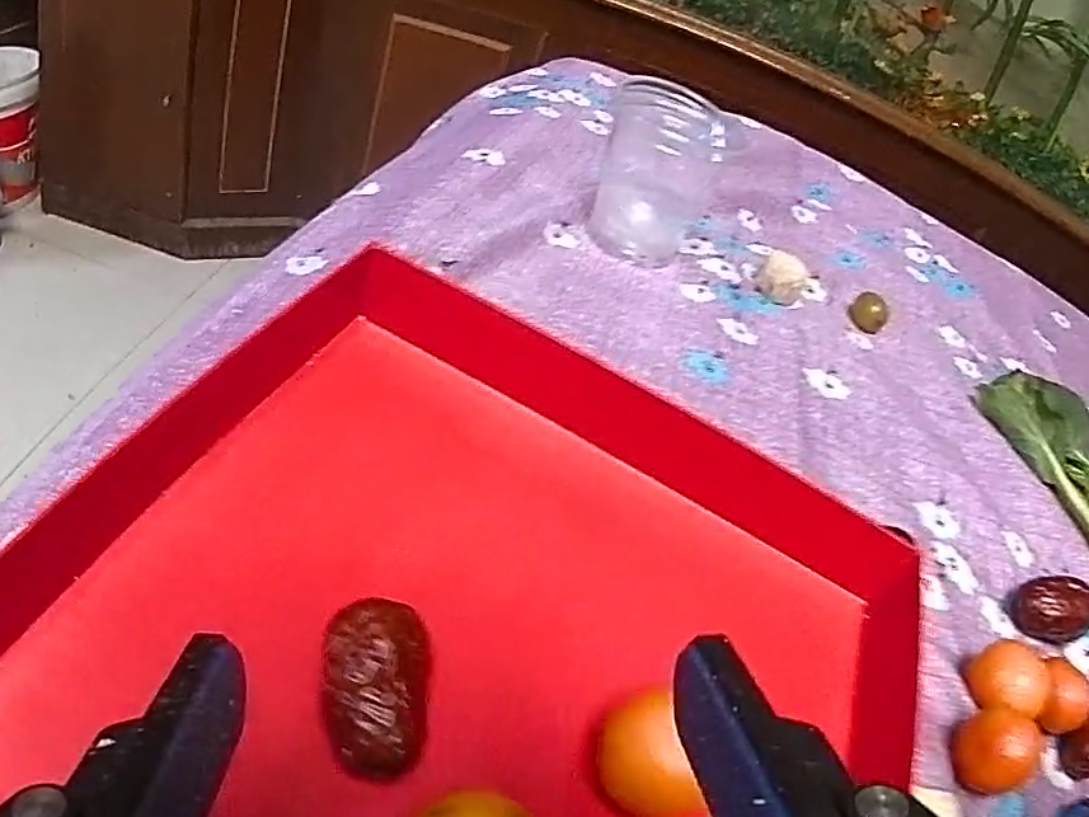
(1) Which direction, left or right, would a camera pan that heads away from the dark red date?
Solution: right
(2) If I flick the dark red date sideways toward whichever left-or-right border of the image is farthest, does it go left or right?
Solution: right
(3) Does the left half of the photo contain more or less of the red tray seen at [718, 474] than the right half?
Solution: less
